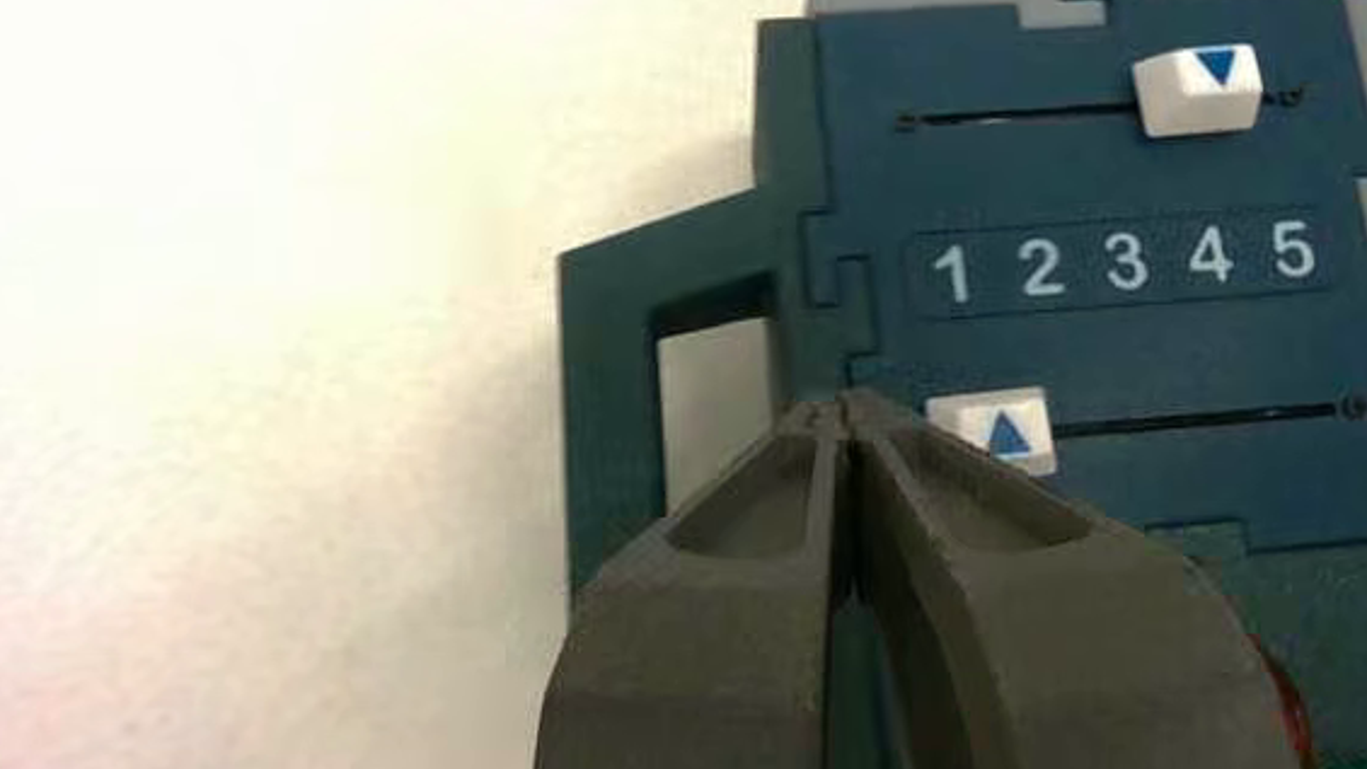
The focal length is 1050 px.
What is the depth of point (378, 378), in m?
0.26
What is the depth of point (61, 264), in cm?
26.0
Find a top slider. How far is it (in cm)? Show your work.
Pixel: (1198, 90)
Endpoints: (1138, 99), (1260, 84)
Apparent size = √((1260 - 1138)² + (99 - 84)²) = 123 px
Actual size ≈ 1.9 cm
Depth = focal length × actual size / apparent size = 1050 × 1.9 / 123 = 16.2 cm
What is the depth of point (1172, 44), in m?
0.19
